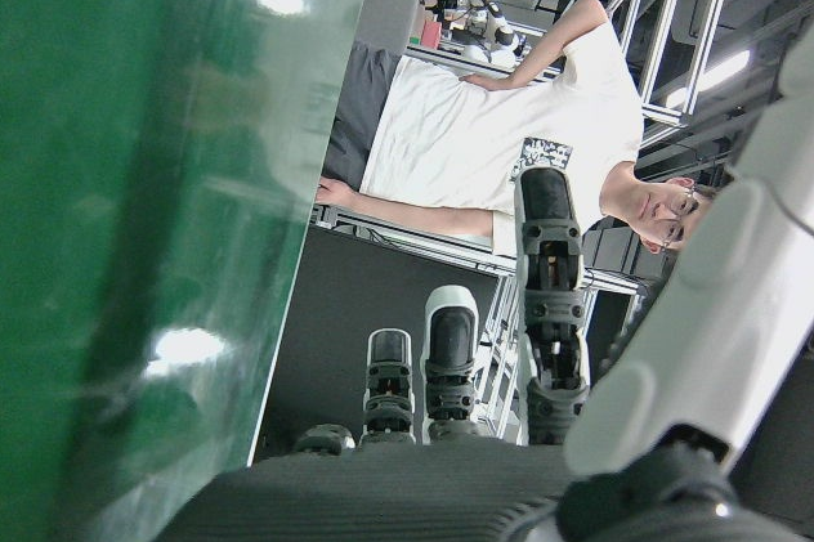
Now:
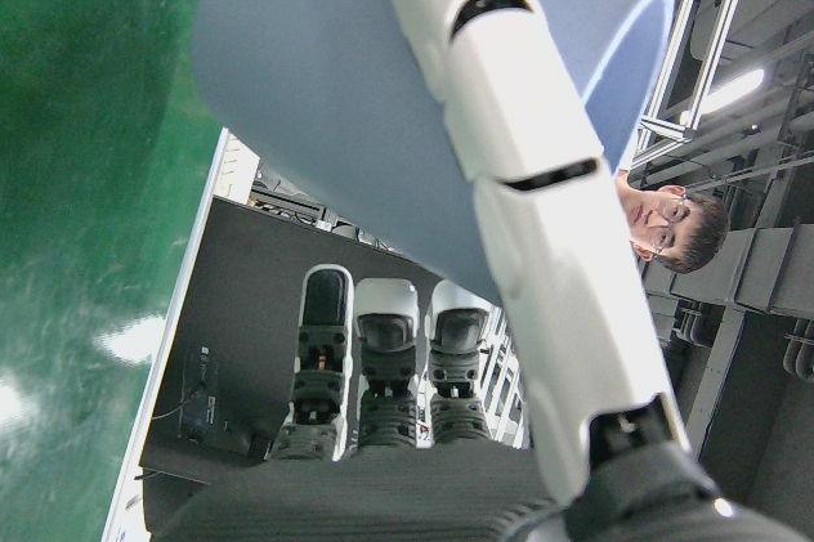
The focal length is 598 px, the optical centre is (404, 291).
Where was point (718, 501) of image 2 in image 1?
on the gripper
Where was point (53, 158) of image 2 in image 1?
[226, 209]
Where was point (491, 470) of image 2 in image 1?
on the gripper
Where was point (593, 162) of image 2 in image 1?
moved
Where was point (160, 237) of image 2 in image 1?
[277, 274]
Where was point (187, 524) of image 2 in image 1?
on the gripper
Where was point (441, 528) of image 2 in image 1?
on the gripper
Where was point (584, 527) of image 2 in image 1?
on the gripper
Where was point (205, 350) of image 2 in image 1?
hidden
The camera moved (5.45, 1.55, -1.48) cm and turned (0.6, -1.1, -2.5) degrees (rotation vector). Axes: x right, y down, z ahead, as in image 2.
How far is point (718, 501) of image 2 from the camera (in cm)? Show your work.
Same point in image 1: it moves with the camera, so can't triangulate
Depth by eye ≈ 7.4 cm
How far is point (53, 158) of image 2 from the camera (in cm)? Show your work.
Same point in image 1: (226, 209)
Lens distortion: small
Corrected for the turn = (226, 209) rotated by (-0.6, 1.1, 2.5) degrees = (242, 208)
Disparity in x = 242 − 53 = 189 px
Pixels from centre = 242 − 404 = -162 px
Depth = (focal length × move right − pixels from centre × move ahead) / disparity = (598 × 5.45 − (-162) × (-1.48)) / 189 = (3259.1 − 239.76) / 189 = 3019.34 / 189 = 16.0 cm
